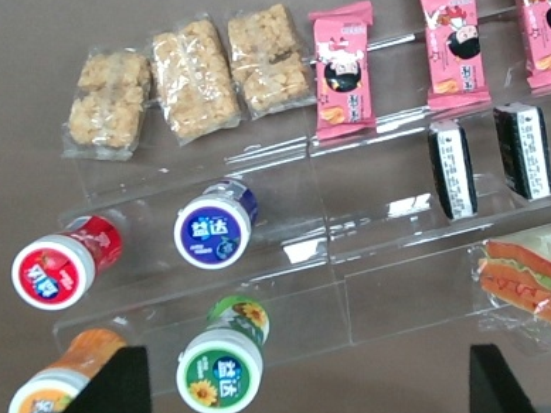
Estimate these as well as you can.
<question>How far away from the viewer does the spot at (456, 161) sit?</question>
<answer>around 41.7 centimeters</answer>
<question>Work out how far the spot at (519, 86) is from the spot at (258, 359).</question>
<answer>around 37.2 centimeters</answer>
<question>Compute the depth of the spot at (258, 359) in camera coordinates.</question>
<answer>around 38.3 centimeters</answer>
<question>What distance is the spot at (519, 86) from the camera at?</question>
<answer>around 52.5 centimeters</answer>
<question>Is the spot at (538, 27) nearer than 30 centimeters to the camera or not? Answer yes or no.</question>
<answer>no</answer>
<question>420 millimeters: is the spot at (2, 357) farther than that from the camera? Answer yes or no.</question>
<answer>yes</answer>
